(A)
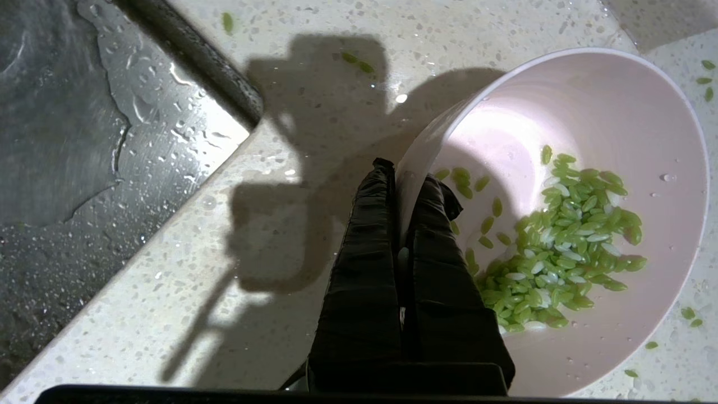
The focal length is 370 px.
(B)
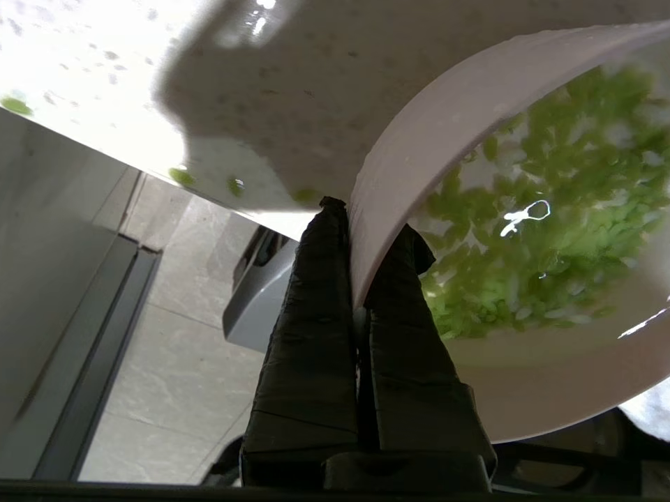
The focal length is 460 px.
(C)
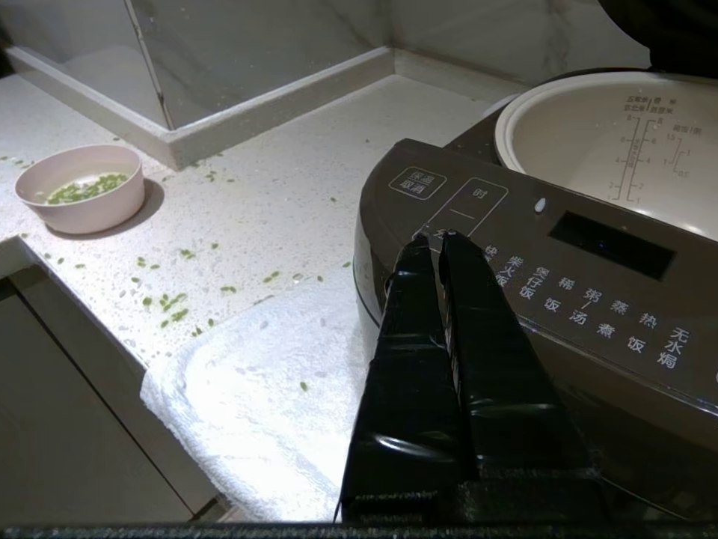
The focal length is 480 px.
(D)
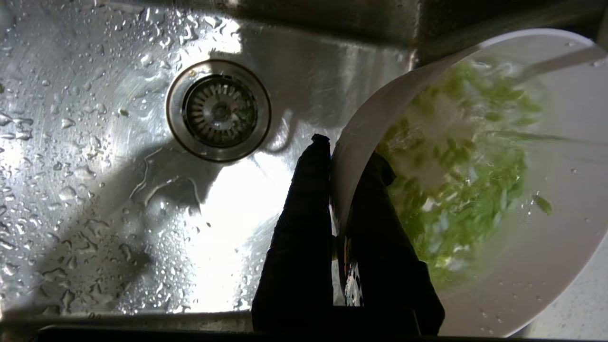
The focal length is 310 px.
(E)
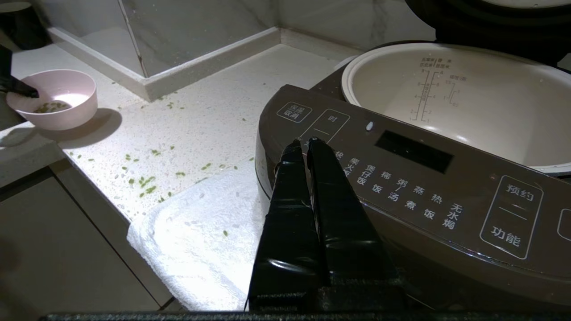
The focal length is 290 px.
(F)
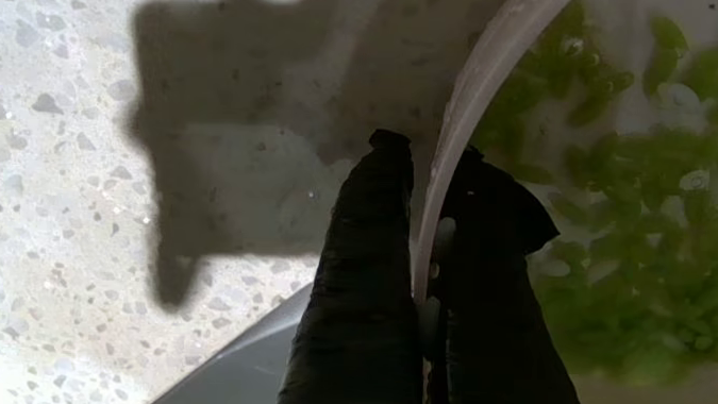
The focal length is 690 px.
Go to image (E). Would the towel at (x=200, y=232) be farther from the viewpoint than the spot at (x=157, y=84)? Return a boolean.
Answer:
false
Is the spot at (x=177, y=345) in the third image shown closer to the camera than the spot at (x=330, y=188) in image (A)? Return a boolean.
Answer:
false
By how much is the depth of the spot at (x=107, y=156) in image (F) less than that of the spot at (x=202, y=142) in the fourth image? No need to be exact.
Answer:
229 millimeters
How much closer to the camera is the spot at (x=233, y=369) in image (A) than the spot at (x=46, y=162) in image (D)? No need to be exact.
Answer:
128 millimeters
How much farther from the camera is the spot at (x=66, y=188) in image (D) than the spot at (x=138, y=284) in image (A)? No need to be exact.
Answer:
155 millimeters
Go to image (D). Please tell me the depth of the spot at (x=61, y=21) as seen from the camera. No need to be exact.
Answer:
299 millimeters
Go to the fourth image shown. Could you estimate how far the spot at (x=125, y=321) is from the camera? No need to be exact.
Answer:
402 millimeters
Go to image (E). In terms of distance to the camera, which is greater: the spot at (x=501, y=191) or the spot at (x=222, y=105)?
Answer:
the spot at (x=222, y=105)
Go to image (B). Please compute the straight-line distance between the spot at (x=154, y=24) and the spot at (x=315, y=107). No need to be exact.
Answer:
50 millimeters
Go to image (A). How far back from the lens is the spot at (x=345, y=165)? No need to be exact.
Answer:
200 millimeters
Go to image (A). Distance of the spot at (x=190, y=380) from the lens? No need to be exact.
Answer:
197 millimeters
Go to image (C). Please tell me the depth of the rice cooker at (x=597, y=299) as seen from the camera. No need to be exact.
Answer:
154 millimeters
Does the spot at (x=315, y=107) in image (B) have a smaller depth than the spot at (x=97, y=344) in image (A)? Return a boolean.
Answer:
true
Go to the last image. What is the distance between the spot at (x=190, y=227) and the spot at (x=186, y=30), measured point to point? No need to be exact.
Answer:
42 millimeters
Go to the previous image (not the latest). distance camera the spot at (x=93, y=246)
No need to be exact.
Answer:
671 millimeters
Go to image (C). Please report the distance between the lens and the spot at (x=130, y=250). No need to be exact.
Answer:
507 millimeters
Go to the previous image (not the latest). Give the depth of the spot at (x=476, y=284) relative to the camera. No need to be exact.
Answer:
126 millimeters
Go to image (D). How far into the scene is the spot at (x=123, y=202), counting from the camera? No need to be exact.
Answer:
360 millimeters
